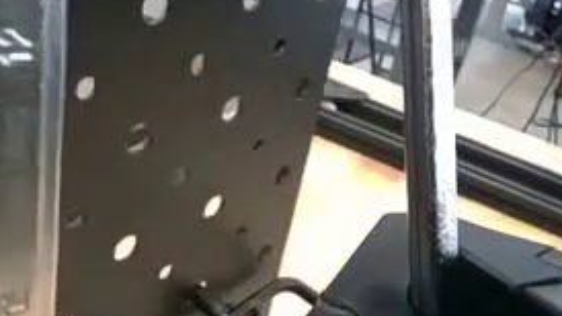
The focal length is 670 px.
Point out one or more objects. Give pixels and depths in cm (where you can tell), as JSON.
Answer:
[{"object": "wrench", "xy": [9, 64]}, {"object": "perforated peg board", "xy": [214, 44], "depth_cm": 13.5}]

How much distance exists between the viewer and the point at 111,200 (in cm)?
13.3

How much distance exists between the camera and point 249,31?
0.14m

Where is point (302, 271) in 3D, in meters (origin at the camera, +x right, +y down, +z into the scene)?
(0.015, 0.069, 0.412)

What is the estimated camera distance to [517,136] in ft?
2.10

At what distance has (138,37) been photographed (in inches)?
4.69

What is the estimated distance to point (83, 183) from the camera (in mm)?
126

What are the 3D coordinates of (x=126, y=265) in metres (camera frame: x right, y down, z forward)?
(-0.032, 0.023, 0.146)

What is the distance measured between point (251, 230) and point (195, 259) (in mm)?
20

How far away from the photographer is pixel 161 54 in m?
0.12

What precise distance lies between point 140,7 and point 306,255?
0.33 m

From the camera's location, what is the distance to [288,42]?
0.15 meters

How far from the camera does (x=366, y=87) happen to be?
2.260ft

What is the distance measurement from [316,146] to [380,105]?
9.2cm
